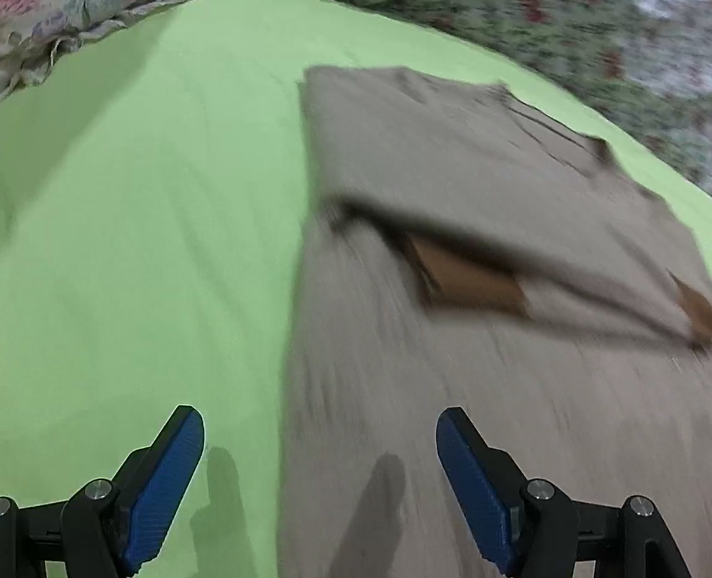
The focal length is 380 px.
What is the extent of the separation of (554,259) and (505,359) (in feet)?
0.255

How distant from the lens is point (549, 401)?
7.37 inches

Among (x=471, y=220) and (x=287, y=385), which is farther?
(x=471, y=220)

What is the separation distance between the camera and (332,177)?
214mm

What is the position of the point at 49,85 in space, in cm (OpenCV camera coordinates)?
(-27.0, -19.3, 22.9)

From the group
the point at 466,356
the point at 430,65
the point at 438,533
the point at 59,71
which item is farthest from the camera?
the point at 430,65

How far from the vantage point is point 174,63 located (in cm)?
26.8

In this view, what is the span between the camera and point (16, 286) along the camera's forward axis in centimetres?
14.8

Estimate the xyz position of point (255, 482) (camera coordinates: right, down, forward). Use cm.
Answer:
(-4.1, 8.1, 14.2)

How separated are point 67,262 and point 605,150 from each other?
1.730ft

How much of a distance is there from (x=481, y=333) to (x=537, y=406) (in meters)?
0.051

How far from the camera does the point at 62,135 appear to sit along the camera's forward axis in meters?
0.209

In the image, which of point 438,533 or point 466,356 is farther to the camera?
point 466,356

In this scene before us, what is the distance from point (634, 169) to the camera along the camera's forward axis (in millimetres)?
416

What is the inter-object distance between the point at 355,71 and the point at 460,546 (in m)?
0.350

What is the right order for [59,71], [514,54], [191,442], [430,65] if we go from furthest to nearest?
[514,54], [430,65], [59,71], [191,442]

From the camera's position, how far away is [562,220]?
0.260 m

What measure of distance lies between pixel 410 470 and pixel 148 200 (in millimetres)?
202

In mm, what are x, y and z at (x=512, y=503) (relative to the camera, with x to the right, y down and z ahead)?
(35, 45, 68)

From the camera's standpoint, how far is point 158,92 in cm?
24.8

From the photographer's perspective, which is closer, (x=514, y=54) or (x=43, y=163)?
(x=43, y=163)

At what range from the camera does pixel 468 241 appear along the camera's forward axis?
210 millimetres

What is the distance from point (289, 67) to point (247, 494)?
323 mm
